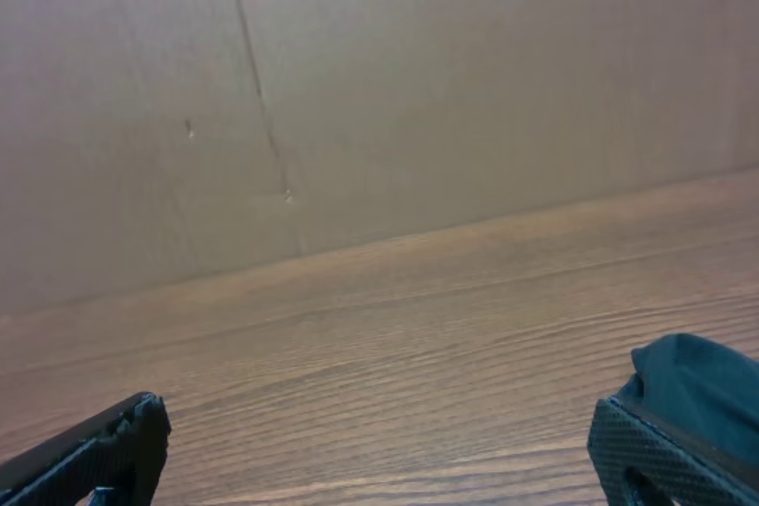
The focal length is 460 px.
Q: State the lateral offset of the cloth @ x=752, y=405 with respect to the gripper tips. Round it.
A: Right: 8 inches.
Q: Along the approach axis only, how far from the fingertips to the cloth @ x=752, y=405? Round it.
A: 5 inches.
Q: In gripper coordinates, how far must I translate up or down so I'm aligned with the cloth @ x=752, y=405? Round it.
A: Down: 5 inches.
